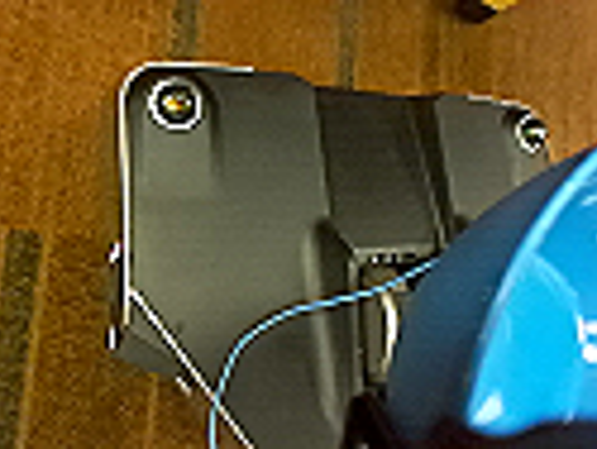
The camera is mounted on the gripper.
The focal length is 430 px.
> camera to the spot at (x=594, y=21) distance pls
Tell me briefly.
The camera sees the spot at (x=594, y=21) at a depth of 1252 mm.
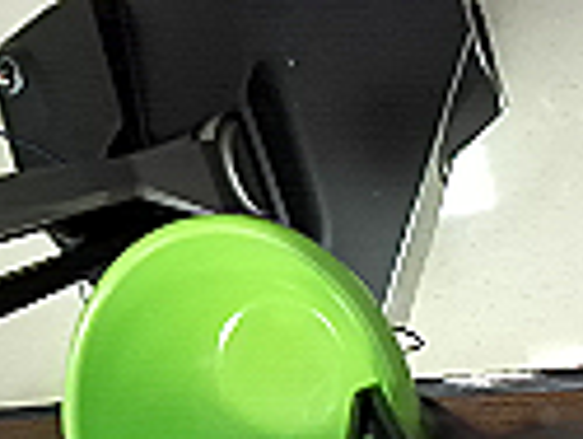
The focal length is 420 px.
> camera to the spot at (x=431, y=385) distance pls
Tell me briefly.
The camera sees the spot at (x=431, y=385) at a depth of 788 mm.
